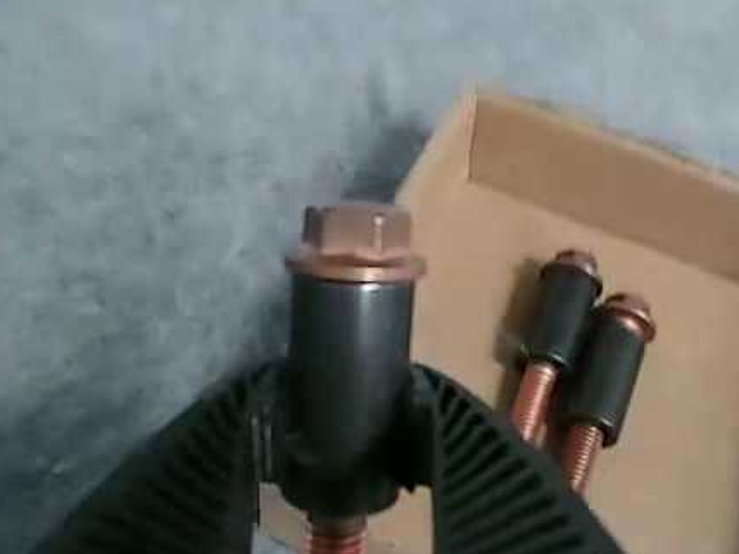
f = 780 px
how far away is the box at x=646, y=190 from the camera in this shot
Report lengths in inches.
10.6 in.
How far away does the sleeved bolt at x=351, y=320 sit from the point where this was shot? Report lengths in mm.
113 mm.
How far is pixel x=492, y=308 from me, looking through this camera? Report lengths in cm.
26.3 cm.
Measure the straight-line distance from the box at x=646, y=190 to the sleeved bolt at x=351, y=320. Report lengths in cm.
18.8 cm.
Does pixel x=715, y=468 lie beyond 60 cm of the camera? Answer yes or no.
No.
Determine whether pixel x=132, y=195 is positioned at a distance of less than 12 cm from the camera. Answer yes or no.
No.
